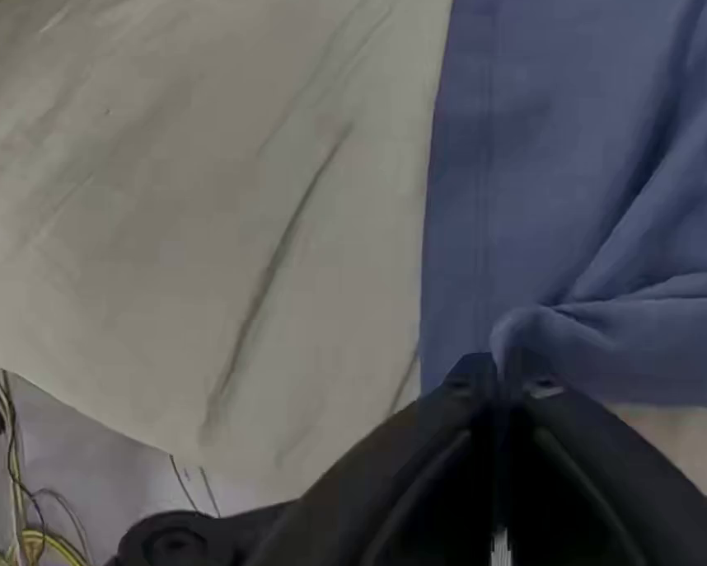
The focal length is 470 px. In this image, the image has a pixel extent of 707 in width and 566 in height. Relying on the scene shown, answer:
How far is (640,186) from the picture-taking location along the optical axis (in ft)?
0.449

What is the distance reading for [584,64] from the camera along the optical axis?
0.497 feet

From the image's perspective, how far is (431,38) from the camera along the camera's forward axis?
0.171m

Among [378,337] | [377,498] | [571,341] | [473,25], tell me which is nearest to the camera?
[377,498]

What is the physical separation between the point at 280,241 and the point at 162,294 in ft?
0.158

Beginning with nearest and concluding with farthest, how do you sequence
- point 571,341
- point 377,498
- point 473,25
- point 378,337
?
point 377,498 < point 571,341 < point 378,337 < point 473,25

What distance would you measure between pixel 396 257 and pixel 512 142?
0.057 meters

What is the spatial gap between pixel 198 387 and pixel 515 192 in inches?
4.84

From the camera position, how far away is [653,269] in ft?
0.425

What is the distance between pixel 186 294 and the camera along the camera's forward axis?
0.161 meters

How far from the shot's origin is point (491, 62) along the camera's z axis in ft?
0.528

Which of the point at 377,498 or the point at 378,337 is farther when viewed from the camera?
the point at 378,337

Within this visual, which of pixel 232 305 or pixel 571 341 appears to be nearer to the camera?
pixel 571 341

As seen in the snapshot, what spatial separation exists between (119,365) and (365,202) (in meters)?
0.107

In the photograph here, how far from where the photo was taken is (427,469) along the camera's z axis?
76mm

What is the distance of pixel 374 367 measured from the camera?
0.470 ft

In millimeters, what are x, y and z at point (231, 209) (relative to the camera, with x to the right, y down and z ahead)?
(-44, -24, 167)

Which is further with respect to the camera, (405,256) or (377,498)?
(405,256)

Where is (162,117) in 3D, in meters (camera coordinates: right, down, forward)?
(-0.086, -0.065, 0.189)

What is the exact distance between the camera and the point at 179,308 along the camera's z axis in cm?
16.1

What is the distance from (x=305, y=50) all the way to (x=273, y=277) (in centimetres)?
9.7

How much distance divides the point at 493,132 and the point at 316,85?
0.073m

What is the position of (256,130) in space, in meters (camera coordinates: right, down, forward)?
(-0.039, -0.056, 0.175)
